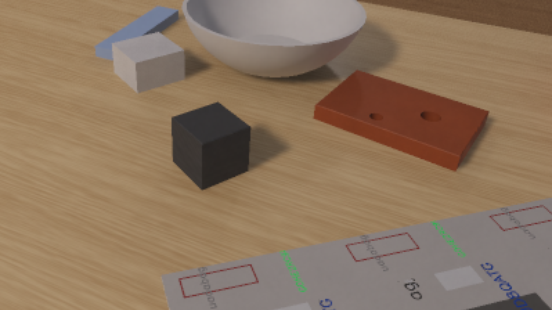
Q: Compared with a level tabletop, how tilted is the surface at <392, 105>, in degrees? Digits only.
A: 0
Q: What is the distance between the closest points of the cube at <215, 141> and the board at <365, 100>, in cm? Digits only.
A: 6.5
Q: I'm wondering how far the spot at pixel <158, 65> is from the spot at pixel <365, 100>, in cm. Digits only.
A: 13.1
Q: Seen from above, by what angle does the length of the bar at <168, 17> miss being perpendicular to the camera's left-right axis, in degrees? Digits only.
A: 17
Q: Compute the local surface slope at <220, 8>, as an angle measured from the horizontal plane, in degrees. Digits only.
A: 56
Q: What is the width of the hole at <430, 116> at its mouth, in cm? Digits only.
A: 1.2
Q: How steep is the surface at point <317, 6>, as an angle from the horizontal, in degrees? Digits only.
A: 60
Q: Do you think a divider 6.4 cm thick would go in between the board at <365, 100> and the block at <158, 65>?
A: yes
